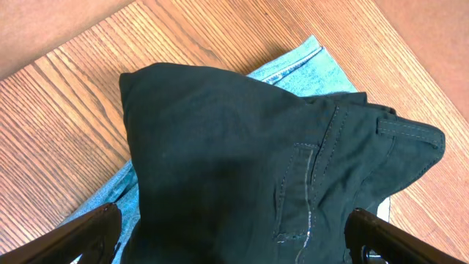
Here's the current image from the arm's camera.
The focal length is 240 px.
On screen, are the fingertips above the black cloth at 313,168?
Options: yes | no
no

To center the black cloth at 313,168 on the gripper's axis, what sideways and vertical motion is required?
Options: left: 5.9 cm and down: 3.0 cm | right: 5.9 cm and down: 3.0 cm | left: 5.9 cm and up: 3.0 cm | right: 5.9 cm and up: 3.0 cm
right: 5.9 cm and down: 3.0 cm

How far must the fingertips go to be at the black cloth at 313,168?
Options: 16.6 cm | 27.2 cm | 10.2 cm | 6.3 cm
10.2 cm

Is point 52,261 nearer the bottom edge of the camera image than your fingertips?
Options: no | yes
yes

